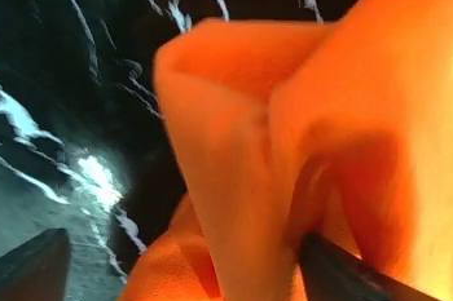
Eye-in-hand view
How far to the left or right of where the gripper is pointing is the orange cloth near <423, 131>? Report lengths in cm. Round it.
right 6
